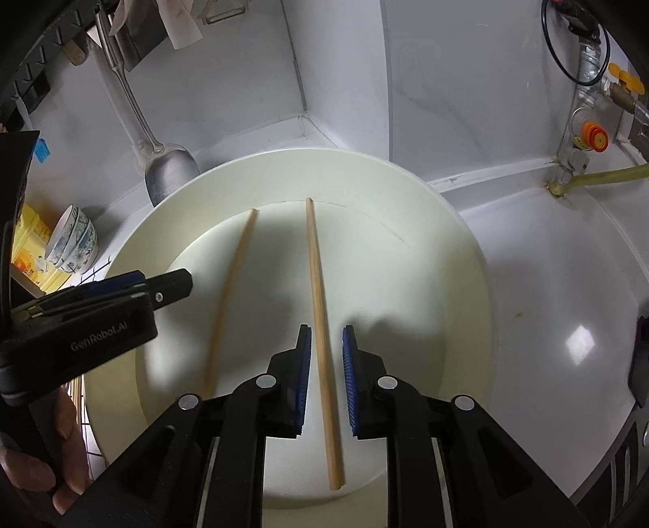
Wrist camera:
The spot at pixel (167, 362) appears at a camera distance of 0.172 m.
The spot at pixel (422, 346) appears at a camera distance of 0.151 m.
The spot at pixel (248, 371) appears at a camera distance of 0.162 m.
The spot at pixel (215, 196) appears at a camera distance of 0.224 m.
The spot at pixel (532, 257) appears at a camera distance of 0.195 m.
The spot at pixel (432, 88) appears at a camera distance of 0.133 m.
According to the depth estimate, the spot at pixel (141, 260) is 0.195 m from the camera.
